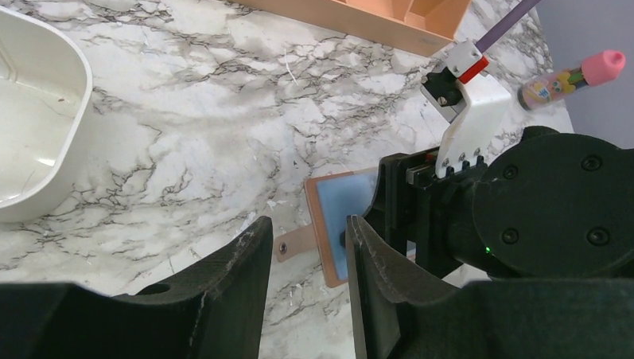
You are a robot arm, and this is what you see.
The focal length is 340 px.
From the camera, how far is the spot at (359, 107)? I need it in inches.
Depth: 15.0 inches.

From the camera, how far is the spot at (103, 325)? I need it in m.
Close to 0.039 metres.

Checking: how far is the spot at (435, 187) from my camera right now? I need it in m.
0.220 metres from the camera.

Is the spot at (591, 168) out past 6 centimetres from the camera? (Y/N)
Y

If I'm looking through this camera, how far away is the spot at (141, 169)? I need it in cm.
The depth is 26.6 centimetres.

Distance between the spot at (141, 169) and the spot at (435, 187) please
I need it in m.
They're about 0.215 metres apart.

